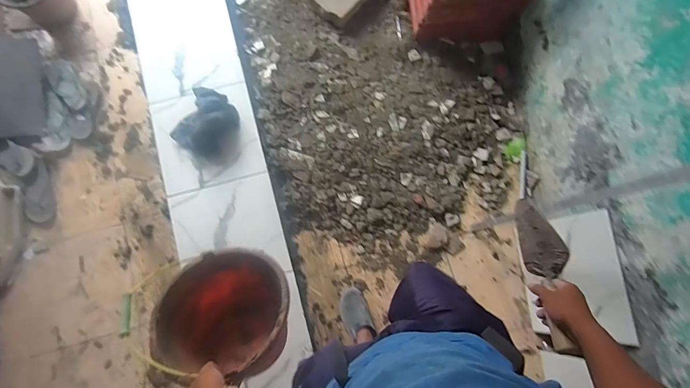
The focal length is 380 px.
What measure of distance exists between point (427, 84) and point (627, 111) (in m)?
0.77

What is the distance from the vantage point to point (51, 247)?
4.914ft

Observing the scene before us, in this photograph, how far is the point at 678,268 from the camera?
0.95 metres

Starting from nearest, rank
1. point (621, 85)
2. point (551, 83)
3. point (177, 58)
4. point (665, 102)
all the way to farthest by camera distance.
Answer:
point (665, 102) < point (621, 85) < point (551, 83) < point (177, 58)

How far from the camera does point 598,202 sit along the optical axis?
3.968ft

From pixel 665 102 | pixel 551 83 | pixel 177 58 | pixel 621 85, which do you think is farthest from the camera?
pixel 177 58

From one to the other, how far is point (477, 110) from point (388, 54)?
473mm

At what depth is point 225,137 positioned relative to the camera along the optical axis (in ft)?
4.92

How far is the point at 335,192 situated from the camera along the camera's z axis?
5.048 feet

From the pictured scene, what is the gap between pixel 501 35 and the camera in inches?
65.43

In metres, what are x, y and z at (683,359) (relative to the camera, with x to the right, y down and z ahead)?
(0.862, 0.423, 0.960)

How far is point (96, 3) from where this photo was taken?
67.76 inches

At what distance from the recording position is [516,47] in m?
1.63

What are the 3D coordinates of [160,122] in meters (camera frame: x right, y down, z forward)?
(-0.748, -0.288, 1.526)

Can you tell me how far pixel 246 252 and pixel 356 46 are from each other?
4.032ft

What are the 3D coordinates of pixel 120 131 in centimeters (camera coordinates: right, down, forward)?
(-95.3, -26.7, 159.9)

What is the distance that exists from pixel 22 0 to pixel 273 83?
1.09m

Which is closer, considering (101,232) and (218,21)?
(101,232)

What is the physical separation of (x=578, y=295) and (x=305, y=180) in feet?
3.54

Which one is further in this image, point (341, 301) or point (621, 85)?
point (341, 301)

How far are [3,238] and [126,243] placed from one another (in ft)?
1.48

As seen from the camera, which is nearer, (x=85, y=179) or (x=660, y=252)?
(x=660, y=252)

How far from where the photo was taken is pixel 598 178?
1.20m
